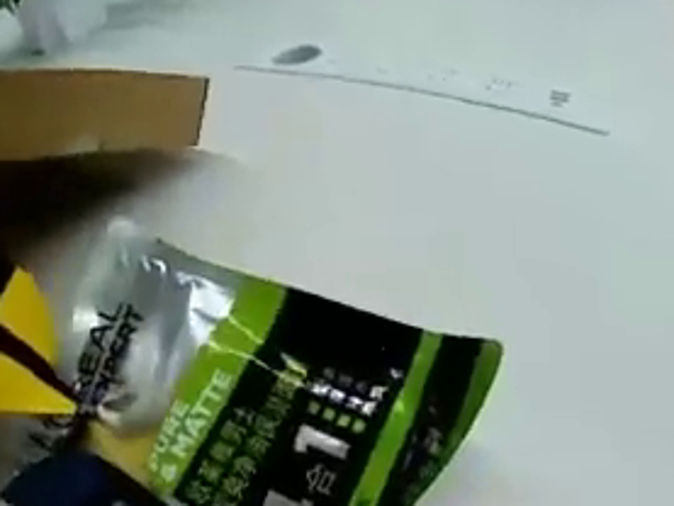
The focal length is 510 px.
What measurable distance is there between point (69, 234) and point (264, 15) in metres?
0.384

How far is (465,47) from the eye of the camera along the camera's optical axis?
15.88 inches

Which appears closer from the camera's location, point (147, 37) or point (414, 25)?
point (414, 25)

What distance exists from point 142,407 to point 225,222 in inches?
4.39

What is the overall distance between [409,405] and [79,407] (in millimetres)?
117

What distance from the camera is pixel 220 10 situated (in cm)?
58.3

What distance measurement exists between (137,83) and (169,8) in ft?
1.709

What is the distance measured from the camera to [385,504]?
0.399ft

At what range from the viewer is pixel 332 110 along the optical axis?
324 mm

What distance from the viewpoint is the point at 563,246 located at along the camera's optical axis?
0.686ft

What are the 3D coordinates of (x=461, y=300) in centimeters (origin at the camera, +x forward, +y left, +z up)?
(19.2, -4.7, -1.8)

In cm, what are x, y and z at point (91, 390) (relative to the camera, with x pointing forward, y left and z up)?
(16.3, 8.8, -4.6)

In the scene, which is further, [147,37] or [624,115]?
[147,37]

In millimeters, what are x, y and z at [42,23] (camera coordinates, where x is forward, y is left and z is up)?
(587, 420, 332)

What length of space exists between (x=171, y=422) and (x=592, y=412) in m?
0.137

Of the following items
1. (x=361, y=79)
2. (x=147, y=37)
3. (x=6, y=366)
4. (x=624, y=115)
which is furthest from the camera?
(x=147, y=37)

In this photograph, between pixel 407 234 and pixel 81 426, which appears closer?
pixel 81 426

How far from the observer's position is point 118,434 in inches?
6.12

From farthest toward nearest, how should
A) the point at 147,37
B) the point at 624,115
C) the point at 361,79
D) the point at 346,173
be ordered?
the point at 147,37 > the point at 361,79 > the point at 624,115 > the point at 346,173

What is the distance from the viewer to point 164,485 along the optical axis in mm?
141

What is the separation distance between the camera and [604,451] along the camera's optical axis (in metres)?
0.137

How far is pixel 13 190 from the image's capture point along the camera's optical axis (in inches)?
12.07

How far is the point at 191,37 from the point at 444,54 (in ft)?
0.918
